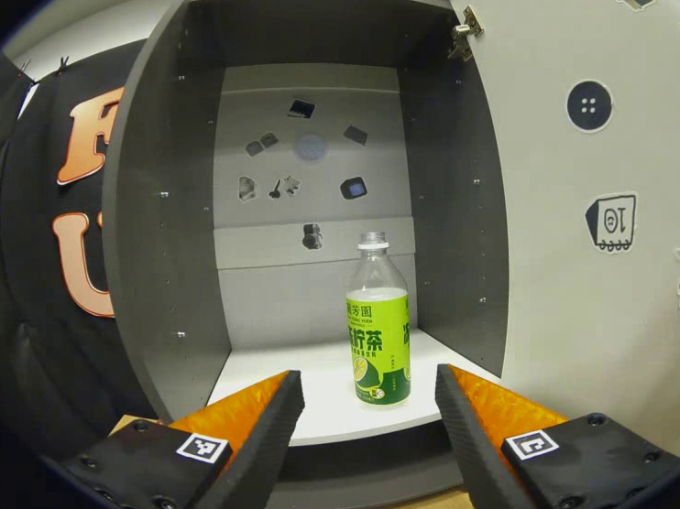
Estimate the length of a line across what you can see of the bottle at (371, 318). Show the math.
True size ≈ 5.6 cm
Opposite edges: (348, 319), (408, 317)
Size in the image = √((408 - 348)² + (319 - 317)²) = 60 px
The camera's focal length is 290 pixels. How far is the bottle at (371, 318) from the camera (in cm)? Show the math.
Depth = focal length × true size / size in the image = 290 × 5.6 / 60 = 27.1 cm
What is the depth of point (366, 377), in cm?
26.1
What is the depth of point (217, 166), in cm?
46.3
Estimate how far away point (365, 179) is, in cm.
52.8
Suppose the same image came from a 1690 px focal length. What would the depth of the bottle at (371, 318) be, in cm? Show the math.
Depth = focal length × true size / size in the image = 1690 × 5.6 / 60 = 157.7 cm
